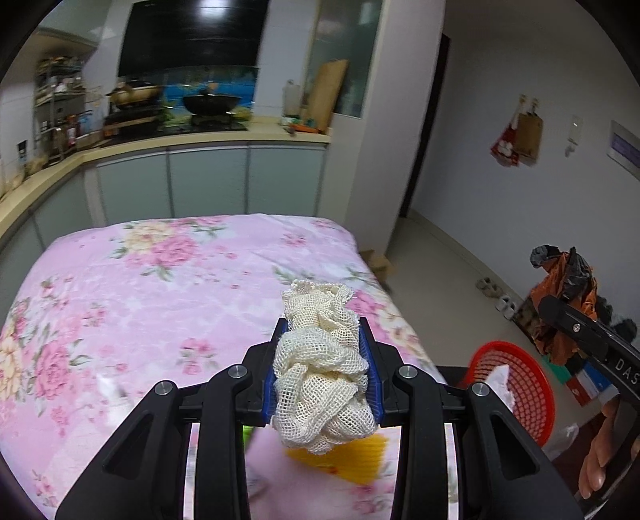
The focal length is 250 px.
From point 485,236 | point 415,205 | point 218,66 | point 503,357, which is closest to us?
point 503,357

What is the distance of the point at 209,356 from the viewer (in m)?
0.227

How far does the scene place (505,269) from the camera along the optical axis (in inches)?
62.88

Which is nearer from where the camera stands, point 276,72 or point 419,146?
point 276,72

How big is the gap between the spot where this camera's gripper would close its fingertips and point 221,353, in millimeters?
156

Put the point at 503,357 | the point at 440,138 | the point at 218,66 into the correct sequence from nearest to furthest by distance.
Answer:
the point at 503,357, the point at 218,66, the point at 440,138

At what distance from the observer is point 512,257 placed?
1520 millimetres

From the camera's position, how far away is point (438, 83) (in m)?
1.618

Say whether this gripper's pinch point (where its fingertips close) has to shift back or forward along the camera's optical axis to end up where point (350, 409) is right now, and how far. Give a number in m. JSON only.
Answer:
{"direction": "back", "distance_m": 0.055}

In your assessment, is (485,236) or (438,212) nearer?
(485,236)

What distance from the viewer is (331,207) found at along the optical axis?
1.173 meters

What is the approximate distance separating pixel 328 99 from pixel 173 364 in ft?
3.925

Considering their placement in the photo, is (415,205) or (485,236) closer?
(485,236)

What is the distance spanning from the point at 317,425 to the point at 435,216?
8.134 ft

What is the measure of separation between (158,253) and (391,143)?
957 mm

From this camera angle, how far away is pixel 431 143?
6.580 feet

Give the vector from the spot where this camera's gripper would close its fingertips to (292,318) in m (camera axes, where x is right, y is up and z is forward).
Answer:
(-0.012, 0.010, -0.017)

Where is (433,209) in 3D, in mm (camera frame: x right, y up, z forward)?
(1122, 556, 2220)

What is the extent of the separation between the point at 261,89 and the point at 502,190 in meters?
1.899

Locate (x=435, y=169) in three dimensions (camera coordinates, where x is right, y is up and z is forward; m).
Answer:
(1.113, 0.932, 2.068)

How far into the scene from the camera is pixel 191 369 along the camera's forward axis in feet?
0.686

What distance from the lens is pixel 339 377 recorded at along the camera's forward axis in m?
0.082

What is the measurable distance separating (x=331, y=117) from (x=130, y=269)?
1.081 meters

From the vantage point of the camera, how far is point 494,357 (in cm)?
32.3

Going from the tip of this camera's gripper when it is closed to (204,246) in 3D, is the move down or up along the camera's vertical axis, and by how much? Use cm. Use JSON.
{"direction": "up", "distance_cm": 6.7}

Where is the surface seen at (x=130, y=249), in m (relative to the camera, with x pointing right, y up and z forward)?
(-0.316, 0.028, 0.322)

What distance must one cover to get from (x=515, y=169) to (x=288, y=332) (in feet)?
6.871
